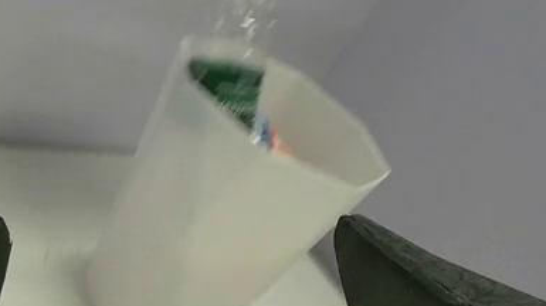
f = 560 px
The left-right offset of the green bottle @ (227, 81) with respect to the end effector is 1.4 in right.
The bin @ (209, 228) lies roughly 11.3 in from the fingertips.
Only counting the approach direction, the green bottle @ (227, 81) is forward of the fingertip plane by 10.1 in.
